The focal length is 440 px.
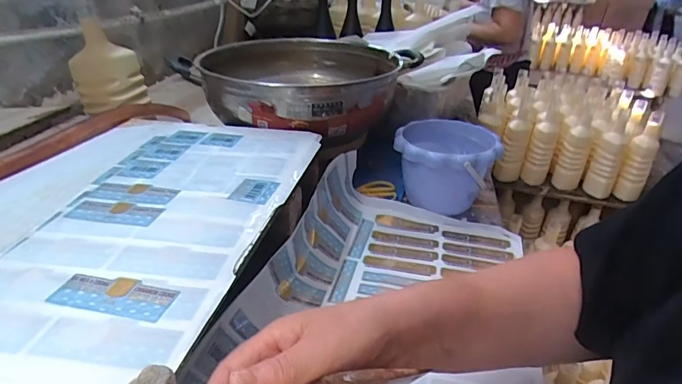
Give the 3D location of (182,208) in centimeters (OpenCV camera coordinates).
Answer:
(-15.5, 1.6, 42.8)

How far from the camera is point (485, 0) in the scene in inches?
78.17

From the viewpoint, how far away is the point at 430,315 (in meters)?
0.292

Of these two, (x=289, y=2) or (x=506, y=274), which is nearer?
(x=506, y=274)

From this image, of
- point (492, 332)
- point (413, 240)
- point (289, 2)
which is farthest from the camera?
point (289, 2)

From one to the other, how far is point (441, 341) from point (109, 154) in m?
0.467

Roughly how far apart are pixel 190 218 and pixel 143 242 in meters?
0.047

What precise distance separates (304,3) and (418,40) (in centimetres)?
69.2

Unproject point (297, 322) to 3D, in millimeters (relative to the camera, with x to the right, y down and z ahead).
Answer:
(-28, 84, 282)

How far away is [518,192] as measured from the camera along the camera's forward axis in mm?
1346

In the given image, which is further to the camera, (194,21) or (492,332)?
(194,21)

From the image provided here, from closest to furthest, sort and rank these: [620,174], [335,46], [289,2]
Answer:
[335,46] → [620,174] → [289,2]

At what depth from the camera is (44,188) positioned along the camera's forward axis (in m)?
0.477

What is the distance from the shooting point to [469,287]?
323mm

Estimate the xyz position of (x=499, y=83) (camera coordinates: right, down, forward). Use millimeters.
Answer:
(513, -351, 1413)

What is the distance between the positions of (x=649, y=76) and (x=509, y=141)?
4.992ft

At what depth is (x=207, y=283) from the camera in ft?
1.116

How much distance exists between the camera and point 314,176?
0.542 m

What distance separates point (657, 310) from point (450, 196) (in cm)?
39.5

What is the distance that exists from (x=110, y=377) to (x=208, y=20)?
124.3 centimetres

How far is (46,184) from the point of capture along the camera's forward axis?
48.5 cm

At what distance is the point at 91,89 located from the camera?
2.195 feet

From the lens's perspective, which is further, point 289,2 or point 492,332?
point 289,2
